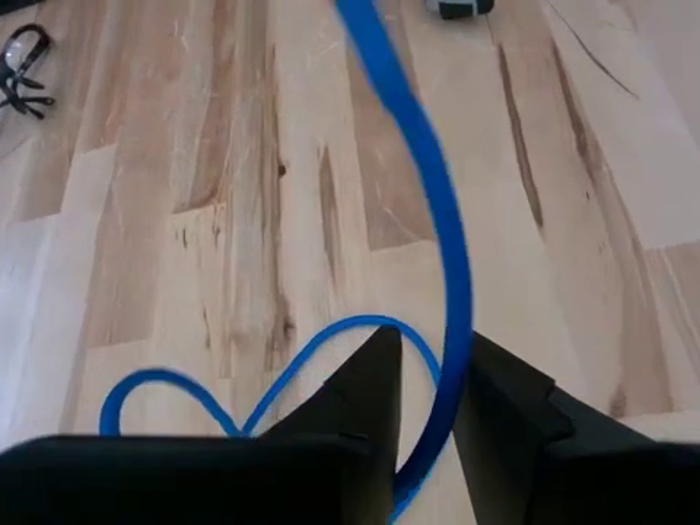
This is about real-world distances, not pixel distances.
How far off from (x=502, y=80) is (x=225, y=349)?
22.6 cm

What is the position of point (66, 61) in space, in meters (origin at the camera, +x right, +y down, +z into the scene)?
(-0.247, -0.175, 0.418)

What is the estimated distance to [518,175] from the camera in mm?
253

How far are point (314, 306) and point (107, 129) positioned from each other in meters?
0.24

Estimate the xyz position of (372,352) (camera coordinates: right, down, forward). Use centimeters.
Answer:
(0.4, 1.6, 8.5)

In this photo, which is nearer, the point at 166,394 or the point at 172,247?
the point at 166,394

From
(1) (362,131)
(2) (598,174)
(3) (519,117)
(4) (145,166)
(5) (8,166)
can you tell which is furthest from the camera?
(5) (8,166)

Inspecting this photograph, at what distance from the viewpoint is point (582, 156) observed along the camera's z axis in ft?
0.81

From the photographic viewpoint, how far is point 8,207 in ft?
1.16

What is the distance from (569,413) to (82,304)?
0.999 ft

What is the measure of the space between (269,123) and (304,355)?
0.541ft

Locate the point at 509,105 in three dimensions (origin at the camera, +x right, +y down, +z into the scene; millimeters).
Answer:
(94, -92, 274)

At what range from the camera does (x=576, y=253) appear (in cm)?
22.6

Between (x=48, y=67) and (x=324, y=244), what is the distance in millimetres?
336

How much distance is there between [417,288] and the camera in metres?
0.24

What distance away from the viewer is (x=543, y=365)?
208mm

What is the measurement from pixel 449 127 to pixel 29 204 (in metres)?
0.30

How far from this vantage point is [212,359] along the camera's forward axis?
0.26 metres

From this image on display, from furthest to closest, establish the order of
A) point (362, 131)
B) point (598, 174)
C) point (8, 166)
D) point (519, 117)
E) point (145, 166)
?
point (8, 166) → point (145, 166) → point (362, 131) → point (519, 117) → point (598, 174)

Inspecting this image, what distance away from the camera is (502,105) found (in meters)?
0.28

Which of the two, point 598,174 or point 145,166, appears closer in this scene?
point 598,174

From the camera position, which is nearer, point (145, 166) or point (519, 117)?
point (519, 117)

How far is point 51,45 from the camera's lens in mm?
436
